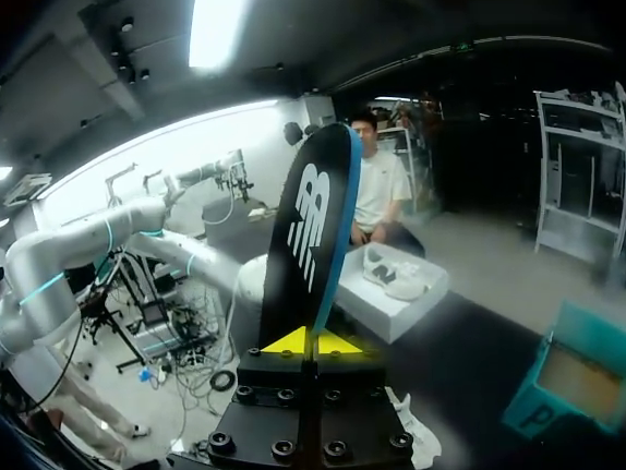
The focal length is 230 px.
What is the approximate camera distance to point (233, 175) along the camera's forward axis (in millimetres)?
1576

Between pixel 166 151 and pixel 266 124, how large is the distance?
7.009 feet

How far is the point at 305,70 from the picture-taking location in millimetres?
4380

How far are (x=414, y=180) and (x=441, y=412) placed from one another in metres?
3.421

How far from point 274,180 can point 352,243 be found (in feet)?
11.547

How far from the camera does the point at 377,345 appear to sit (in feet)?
1.848

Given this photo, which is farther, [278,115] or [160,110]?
[278,115]

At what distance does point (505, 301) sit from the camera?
139.3 cm

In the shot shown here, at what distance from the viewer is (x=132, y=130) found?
3139 millimetres

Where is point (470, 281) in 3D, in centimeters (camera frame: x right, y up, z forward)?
(147.8, -42.6, 176.4)

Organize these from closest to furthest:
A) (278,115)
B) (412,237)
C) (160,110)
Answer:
1. (412,237)
2. (160,110)
3. (278,115)

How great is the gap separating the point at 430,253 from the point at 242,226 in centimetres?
201.1

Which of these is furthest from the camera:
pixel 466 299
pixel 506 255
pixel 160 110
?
pixel 160 110

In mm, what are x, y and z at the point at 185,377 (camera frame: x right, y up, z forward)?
(-984, -1084, 1321)

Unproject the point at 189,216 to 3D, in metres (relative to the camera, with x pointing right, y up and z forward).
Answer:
(-2.294, 0.360, 3.841)

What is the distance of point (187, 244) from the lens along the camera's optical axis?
18.30 inches

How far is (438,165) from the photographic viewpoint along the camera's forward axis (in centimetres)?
327.9

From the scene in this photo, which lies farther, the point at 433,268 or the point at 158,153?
the point at 158,153

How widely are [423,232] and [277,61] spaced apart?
4.256m

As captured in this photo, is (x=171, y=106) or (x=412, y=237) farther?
(x=171, y=106)

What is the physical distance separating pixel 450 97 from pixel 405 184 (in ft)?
10.637

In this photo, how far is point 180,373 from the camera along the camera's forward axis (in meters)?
1.359

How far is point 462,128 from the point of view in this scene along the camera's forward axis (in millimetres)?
3151
